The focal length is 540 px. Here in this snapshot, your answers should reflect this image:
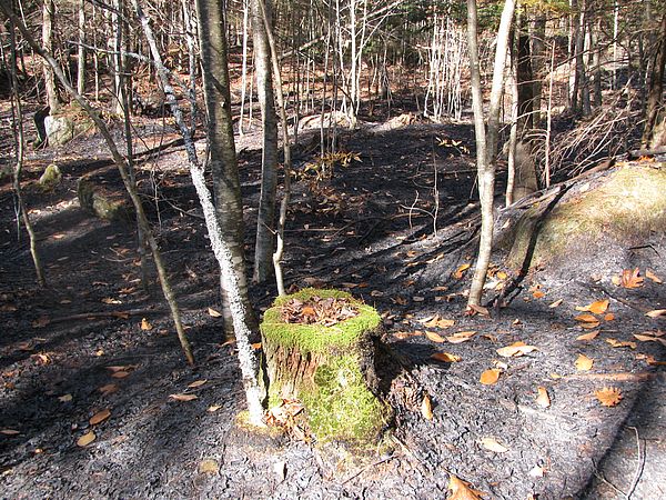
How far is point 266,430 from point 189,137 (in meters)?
1.60

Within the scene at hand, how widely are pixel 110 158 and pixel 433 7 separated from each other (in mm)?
9980

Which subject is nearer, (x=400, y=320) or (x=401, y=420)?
(x=401, y=420)

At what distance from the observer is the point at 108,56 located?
19.6ft

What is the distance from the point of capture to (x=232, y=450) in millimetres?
2611

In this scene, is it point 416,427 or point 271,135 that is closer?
point 416,427

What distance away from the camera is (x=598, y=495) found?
2279 mm

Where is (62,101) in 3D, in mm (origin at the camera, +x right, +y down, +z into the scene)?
(-8165, -4477, 16172)

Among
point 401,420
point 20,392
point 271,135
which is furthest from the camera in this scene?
point 271,135

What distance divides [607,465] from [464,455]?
63cm

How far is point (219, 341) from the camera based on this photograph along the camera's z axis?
168 inches

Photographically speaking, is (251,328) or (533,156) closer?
(251,328)

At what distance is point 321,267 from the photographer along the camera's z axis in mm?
6281

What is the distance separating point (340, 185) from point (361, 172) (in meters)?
1.01

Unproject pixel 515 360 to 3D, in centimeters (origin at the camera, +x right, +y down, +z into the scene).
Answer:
(114, 69, 333)

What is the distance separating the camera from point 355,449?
2488 mm

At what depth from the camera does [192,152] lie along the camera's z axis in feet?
9.33

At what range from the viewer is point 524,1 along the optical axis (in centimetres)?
546

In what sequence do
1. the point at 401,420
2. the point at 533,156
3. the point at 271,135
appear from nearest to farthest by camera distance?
the point at 401,420 → the point at 271,135 → the point at 533,156

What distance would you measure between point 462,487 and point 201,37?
3.03 metres

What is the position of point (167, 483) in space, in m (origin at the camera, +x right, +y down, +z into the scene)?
(-0.79, 1.11, 2.54)

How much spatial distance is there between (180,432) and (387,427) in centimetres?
113

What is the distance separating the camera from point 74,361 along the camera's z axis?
13.5 ft
